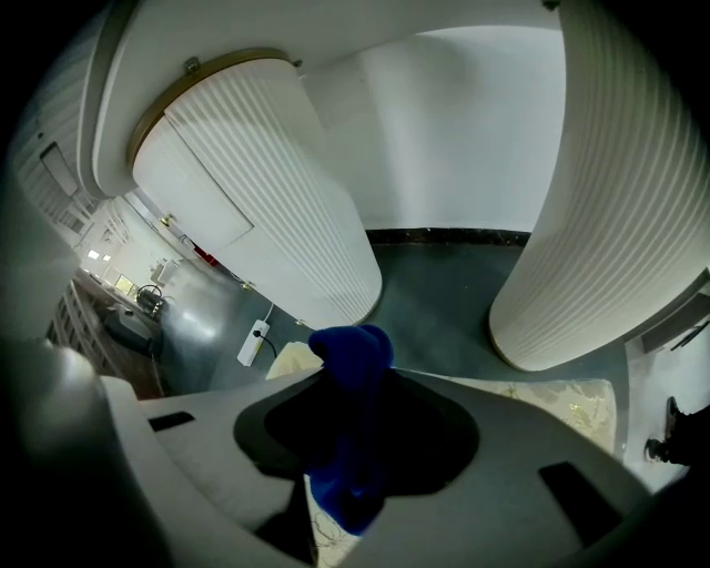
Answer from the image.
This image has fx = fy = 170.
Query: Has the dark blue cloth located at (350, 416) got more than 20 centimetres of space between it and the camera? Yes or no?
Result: no
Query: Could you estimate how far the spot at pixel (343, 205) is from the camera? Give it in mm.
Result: About 361 millimetres from the camera.
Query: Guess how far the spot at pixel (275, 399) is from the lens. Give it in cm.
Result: About 6.1 centimetres from the camera.
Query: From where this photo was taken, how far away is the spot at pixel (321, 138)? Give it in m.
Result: It's 0.268 metres away.
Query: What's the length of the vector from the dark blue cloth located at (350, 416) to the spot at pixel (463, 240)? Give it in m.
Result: roughly 0.775 metres
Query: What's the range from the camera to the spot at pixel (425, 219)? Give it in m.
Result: About 0.629 metres from the camera.
